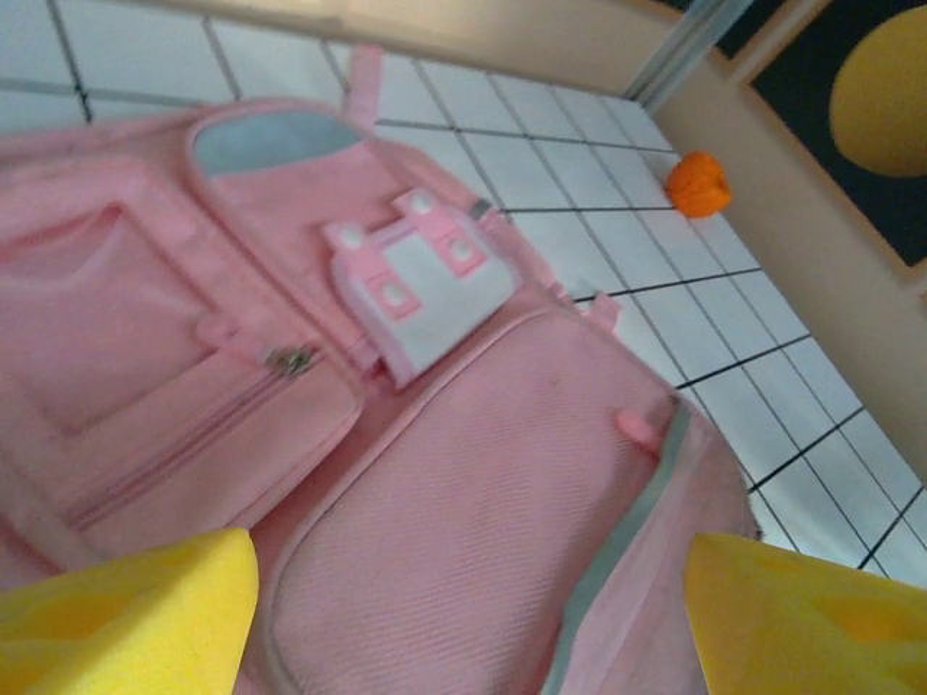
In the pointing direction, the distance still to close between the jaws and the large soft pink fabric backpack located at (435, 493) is 9.8 cm.
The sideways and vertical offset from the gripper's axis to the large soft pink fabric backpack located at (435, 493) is 1.1 cm left and 6.9 cm down.
